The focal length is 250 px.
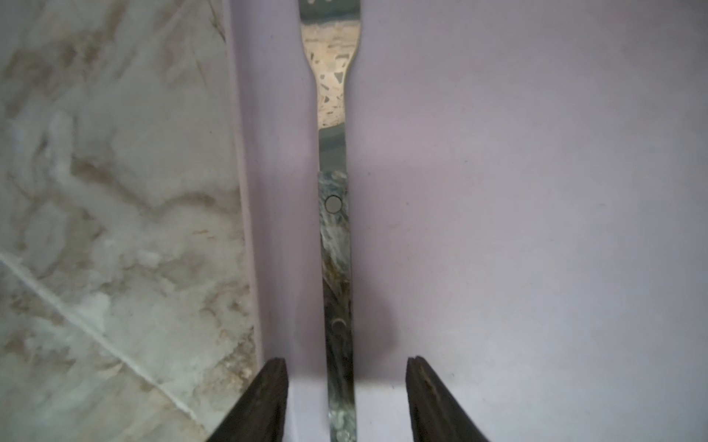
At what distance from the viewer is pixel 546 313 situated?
10.1 centimetres

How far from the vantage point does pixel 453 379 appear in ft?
0.346

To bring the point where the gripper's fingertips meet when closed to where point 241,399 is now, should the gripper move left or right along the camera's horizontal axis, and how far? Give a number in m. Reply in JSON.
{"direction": "left", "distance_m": 0.032}

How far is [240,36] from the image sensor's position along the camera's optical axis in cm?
9.5

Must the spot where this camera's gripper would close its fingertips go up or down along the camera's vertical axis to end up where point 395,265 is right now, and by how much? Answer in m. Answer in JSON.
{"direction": "up", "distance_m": 0.035}

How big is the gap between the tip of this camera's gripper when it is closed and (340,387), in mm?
14

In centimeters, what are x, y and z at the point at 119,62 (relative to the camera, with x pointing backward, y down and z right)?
(-10.5, -6.6, -9.8)

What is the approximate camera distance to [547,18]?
92mm

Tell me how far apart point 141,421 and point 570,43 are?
24.1cm

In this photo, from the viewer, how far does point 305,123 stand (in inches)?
3.94

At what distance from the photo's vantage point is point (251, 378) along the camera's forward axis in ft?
0.375

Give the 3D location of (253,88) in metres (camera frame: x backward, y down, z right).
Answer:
(-0.099, -0.051, -0.039)

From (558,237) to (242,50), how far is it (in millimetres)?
142

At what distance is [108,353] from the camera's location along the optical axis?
0.386 ft

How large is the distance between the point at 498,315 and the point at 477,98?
0.082 m

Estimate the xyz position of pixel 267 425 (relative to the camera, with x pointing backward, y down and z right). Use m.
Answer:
(-0.074, 0.056, -0.025)

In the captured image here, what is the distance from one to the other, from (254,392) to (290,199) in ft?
0.210

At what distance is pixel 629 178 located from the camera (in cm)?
9.5

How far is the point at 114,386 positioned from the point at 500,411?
0.587 ft

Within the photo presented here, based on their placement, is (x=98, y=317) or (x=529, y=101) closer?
(x=529, y=101)

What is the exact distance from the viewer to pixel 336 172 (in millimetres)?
97

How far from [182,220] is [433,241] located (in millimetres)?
109

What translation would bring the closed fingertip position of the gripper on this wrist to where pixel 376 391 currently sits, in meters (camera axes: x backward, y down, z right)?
(-0.013, 0.017, 0.011)
